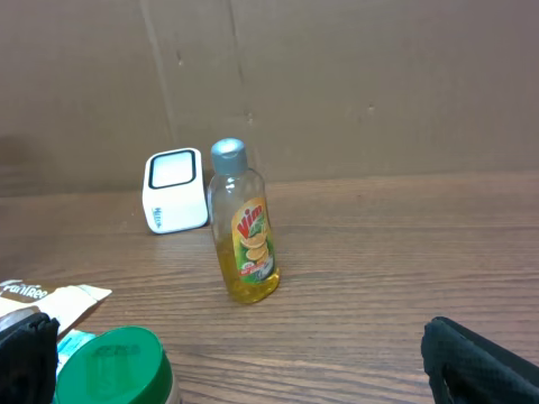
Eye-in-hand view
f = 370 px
(1) How far does the hand have to reach forward to get level with the yellow bottle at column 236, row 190? Reply in plain English.
Solution: The along-axis distance from the fingertips to the yellow bottle works out to 23.2 cm.
(2) What's the lateral misalignment of the yellow bottle relative to the jaws? Reply in plain English.
Solution: The left-right offset of the yellow bottle with respect to the end effector is 1.3 cm to the left.
